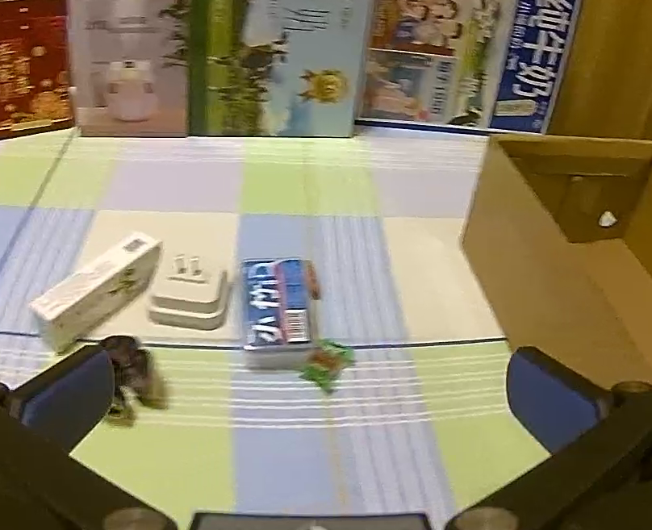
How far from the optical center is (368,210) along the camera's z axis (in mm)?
622

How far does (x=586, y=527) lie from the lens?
0.195ft

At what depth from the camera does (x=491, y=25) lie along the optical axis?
678 millimetres

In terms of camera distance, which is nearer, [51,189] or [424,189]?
[51,189]

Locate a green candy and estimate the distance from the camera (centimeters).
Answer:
(328,361), 45.2 centimeters

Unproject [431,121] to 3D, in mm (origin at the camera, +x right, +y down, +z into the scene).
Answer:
(138, -186, 763)

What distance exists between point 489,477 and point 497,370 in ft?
0.343

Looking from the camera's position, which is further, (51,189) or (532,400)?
(51,189)

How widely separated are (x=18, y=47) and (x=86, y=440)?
1.473 feet

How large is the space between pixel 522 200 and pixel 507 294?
0.276 feet

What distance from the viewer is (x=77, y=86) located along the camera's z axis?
618mm

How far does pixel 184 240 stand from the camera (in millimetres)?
552

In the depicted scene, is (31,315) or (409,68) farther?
(409,68)

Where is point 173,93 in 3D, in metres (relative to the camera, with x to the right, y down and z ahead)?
(-0.173, -0.192, 0.649)

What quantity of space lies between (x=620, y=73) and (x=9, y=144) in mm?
894

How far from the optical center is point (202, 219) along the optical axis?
57.8cm

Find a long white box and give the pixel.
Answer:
(95, 289)

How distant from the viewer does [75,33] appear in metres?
0.577

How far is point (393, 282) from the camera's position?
1.785 ft

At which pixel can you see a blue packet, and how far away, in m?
(279, 311), 0.452 m

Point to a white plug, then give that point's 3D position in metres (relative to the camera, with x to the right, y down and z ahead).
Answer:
(190, 297), at (-0.105, 0.026, 0.462)
